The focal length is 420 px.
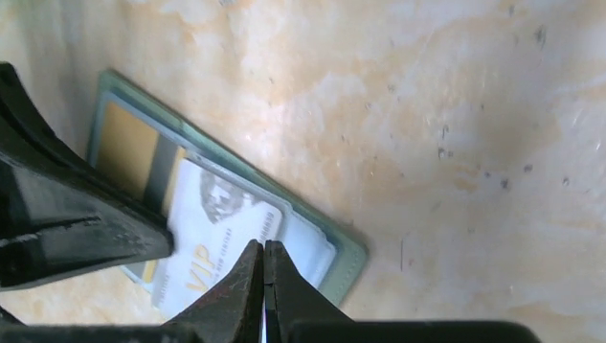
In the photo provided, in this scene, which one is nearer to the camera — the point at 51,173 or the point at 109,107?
the point at 51,173

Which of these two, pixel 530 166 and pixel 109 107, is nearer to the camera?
pixel 530 166

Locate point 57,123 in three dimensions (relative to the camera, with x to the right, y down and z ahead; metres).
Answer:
(-0.148, -0.029, 0.241)

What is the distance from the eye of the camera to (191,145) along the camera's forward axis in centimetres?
18.8

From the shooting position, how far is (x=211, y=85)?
0.178 metres

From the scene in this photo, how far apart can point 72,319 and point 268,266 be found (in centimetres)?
25.0

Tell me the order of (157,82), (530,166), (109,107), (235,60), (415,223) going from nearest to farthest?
(530,166) → (415,223) → (235,60) → (157,82) → (109,107)

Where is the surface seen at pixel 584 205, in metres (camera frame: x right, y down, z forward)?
(0.079, 0.010, 0.121)

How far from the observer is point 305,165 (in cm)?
16.3

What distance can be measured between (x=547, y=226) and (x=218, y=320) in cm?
10.2

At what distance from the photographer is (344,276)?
16.5cm

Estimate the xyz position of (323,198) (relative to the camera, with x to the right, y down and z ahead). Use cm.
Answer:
(0.8, 1.1, 16.2)

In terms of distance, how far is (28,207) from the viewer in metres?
0.181

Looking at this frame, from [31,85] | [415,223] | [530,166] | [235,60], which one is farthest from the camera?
[31,85]

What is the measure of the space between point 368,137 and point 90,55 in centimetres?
15.8

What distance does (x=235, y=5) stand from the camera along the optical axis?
163 mm

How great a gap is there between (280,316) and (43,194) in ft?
0.501

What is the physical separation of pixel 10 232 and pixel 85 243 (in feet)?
0.110

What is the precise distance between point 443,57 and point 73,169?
16.5 cm

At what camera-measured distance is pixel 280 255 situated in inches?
4.88

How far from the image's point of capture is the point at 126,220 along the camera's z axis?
7.33 inches

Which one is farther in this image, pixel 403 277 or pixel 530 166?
pixel 403 277

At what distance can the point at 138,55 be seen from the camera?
19.6 cm
